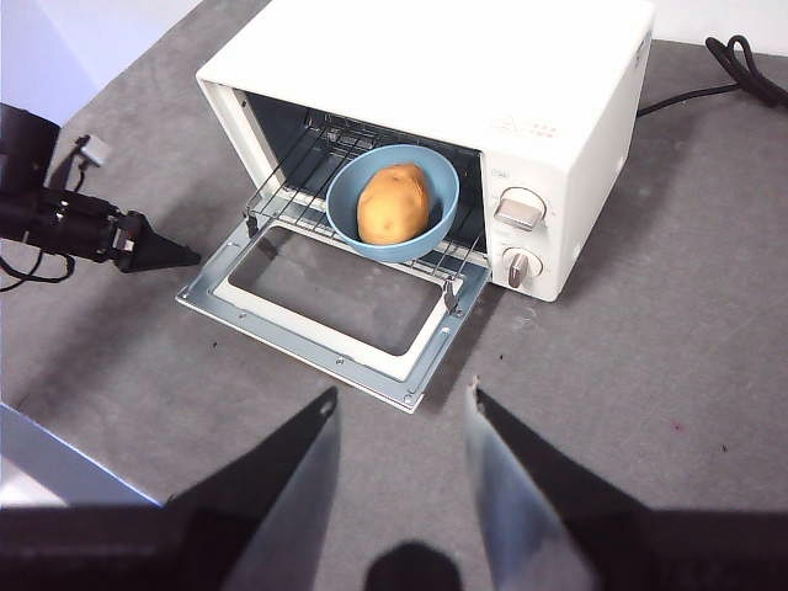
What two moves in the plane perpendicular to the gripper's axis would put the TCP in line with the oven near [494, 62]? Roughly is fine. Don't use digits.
seven centimetres to the right / eight centimetres up
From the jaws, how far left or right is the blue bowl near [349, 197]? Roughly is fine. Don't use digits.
five centimetres to the left
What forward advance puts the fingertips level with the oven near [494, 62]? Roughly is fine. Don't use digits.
thirty-seven centimetres
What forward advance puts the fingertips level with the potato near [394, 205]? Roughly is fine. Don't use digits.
thirty-five centimetres
